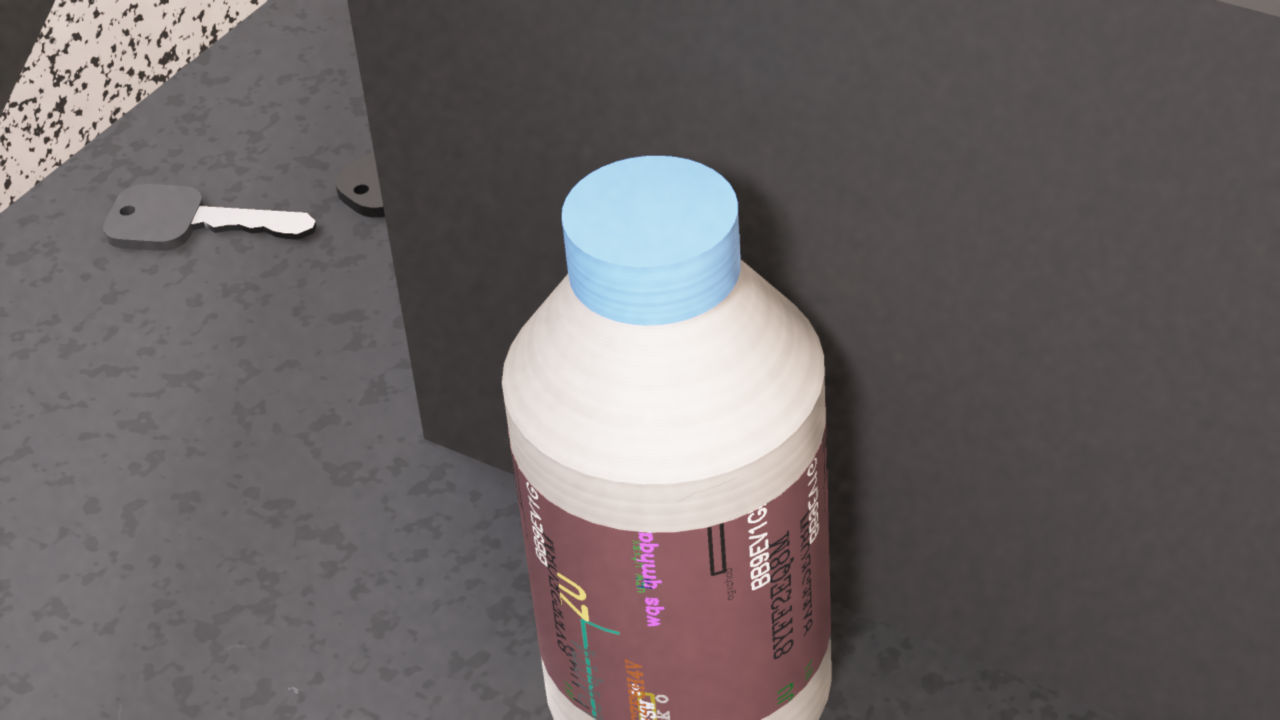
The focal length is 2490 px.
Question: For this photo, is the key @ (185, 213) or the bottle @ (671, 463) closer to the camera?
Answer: bottle

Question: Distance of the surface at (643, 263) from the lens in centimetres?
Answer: 41.3

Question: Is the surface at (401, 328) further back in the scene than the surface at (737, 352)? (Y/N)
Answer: Y

